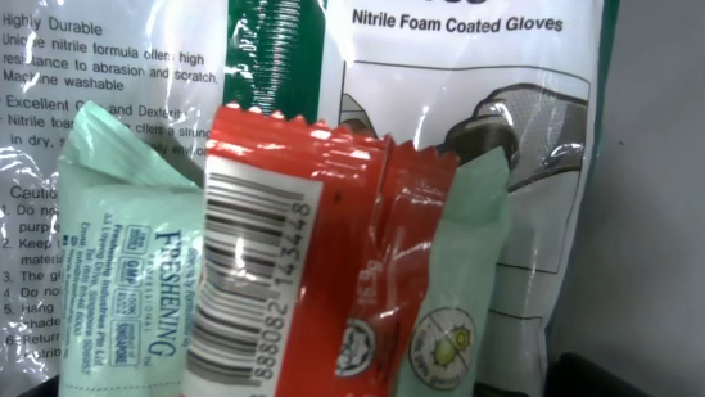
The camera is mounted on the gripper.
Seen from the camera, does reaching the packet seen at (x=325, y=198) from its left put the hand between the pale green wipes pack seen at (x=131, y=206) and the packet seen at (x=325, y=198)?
yes
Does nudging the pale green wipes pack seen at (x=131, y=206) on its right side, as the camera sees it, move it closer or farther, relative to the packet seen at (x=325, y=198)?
farther
